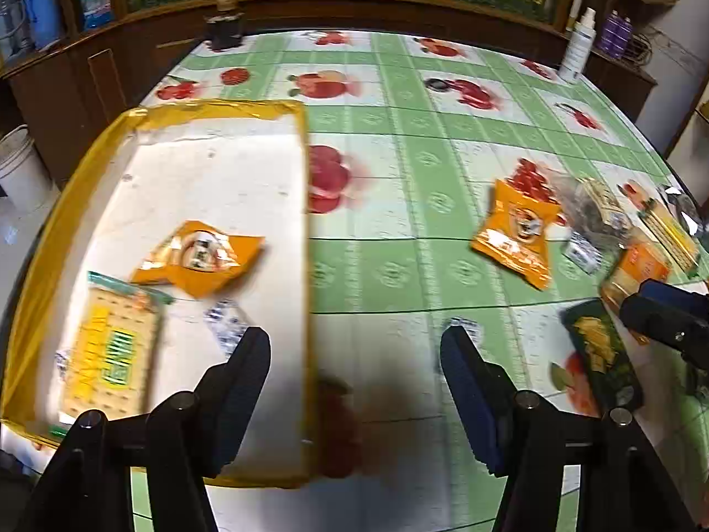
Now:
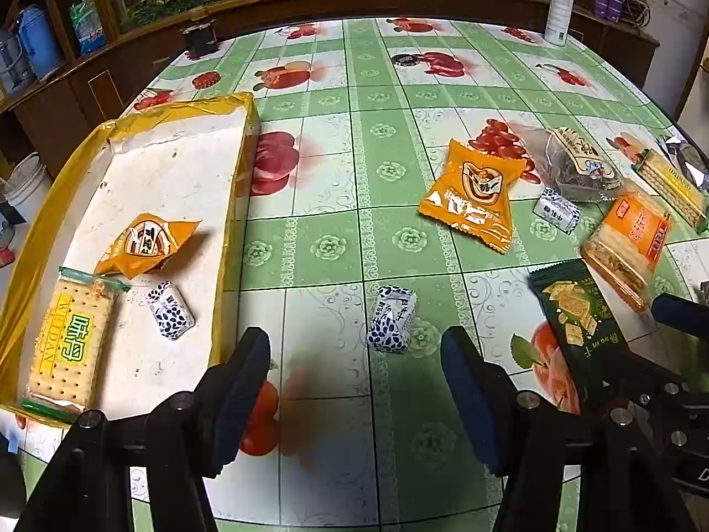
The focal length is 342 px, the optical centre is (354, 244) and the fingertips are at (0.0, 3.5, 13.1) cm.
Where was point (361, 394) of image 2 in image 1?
[432, 415]
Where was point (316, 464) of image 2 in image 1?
[395, 482]
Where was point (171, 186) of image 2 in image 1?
[210, 190]
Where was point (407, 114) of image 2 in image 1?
[447, 144]
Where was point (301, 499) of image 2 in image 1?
[384, 515]
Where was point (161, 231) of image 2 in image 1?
[220, 245]
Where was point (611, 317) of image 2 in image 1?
[624, 349]
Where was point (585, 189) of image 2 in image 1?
[607, 237]
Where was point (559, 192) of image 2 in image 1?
[586, 237]
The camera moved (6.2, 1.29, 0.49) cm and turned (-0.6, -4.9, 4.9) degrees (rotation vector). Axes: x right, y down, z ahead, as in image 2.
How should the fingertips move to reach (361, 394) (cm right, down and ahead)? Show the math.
In image 1: (432, 415)
Lens distortion: too large to triangulate
Depth by eye: about 16.0 cm
Right of the camera: about 0.3 cm
Down from the camera: about 7.6 cm
Offset = (right, down, depth) - fingertips = (0.3, 7.6, 16.0) - (0.0, 3.5, 13.1) = (0.3, 4.1, 2.9) cm
Would closing now pinch that exact spot? no
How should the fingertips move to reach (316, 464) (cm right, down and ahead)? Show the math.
In image 1: (395, 482)
Lens distortion: too large to triangulate
Depth by eye: about 13.7 cm
Right of the camera: about -1.8 cm
Down from the camera: about 10.5 cm
Offset = (right, down, depth) - fingertips = (-1.8, 10.5, 13.7) - (0.0, 3.5, 13.1) = (-1.8, 7.0, 0.6) cm
Would closing now pinch that exact spot? no
